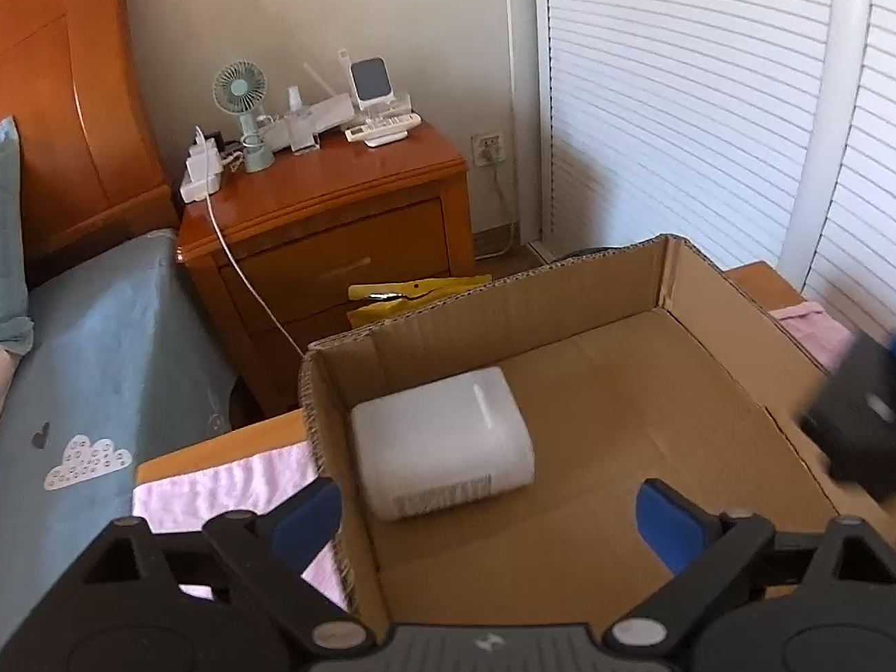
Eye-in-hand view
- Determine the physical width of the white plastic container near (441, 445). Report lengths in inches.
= 3
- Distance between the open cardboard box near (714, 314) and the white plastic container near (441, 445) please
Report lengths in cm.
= 19
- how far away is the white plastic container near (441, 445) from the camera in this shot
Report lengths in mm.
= 241
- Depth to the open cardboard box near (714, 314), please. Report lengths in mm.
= 303
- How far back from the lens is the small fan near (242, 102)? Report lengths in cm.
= 72
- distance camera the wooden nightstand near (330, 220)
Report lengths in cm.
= 72
